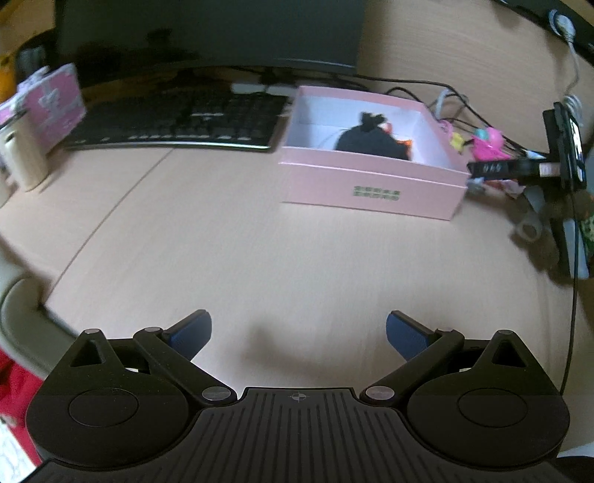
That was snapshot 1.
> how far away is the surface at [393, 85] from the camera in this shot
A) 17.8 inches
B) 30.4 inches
A)
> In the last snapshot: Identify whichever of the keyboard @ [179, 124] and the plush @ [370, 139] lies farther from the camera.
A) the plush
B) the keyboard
B)
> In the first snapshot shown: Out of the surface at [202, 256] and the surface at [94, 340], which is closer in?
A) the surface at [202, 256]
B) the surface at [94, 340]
B)
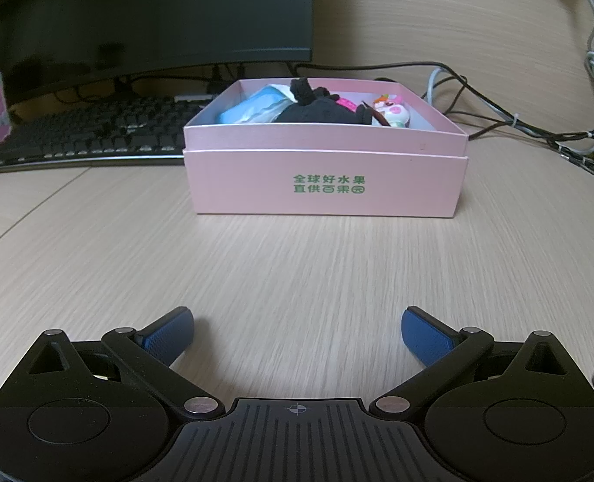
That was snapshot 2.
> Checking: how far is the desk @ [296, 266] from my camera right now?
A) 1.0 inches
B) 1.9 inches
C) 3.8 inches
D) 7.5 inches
D)
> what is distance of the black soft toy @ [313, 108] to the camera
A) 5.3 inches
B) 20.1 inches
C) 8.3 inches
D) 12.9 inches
C)
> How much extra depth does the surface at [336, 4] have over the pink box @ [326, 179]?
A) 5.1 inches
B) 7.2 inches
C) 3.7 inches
B)
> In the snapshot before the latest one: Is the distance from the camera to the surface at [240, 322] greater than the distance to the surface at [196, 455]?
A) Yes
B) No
A)
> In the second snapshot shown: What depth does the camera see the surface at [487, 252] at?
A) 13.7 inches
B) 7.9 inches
B)
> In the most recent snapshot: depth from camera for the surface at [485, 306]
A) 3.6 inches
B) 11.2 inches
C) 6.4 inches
C)
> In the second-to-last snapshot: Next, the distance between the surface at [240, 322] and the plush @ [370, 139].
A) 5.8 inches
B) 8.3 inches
B)
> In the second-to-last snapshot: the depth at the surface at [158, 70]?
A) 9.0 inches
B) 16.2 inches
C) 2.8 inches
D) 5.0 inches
B)
